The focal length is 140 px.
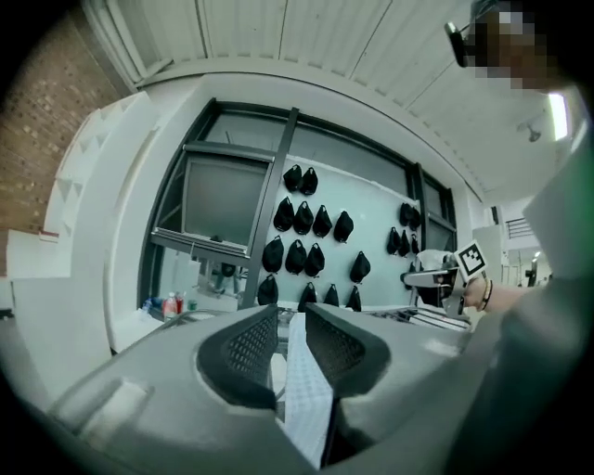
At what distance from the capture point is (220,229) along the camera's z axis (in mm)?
1187

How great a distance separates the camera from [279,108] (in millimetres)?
1212

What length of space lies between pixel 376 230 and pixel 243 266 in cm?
121.4

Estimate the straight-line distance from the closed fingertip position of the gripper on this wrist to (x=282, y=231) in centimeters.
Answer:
99.5

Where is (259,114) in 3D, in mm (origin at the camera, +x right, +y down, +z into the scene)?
(-384, -1344, 1278)

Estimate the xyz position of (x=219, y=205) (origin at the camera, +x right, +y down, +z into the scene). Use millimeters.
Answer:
(-667, -254, 1167)

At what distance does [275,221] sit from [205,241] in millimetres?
544

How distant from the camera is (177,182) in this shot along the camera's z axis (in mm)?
1015

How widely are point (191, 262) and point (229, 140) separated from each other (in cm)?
127.7

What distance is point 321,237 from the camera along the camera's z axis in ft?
3.718

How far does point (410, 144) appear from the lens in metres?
1.219

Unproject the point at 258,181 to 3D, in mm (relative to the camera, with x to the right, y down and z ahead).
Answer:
(-310, -462, 1178)

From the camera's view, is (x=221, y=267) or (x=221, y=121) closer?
(x=221, y=267)

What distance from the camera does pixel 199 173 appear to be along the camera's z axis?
3.672ft

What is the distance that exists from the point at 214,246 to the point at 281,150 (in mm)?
928

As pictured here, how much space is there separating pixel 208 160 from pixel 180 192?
0.406m

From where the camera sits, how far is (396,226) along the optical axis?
1288mm

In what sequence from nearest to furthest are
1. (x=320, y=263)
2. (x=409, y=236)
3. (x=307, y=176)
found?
(x=320, y=263) < (x=307, y=176) < (x=409, y=236)

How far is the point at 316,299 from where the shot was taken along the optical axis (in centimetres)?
101.9

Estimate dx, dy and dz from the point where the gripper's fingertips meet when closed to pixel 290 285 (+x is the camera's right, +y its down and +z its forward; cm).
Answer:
(-3.6, 34.9, 94.1)

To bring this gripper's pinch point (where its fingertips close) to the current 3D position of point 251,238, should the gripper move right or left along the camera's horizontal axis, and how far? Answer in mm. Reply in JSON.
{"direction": "left", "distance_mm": 298}

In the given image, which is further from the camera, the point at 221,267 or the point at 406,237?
the point at 406,237

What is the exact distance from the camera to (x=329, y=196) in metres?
1.209

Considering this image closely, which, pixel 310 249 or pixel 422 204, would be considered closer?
pixel 310 249

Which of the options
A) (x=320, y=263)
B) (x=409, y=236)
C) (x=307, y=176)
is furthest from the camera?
(x=409, y=236)

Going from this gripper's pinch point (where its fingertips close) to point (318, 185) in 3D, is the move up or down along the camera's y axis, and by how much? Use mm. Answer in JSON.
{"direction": "up", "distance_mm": 490}

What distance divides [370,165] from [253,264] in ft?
5.445
